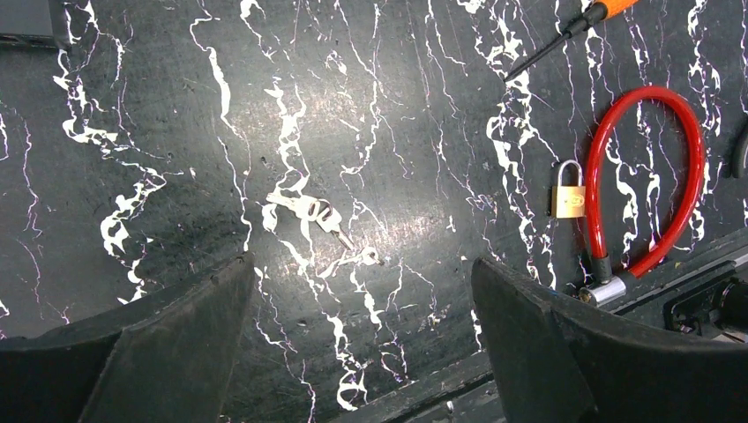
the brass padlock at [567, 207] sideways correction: 20.0 cm to the right.
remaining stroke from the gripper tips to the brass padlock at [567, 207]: 16.3 cm.
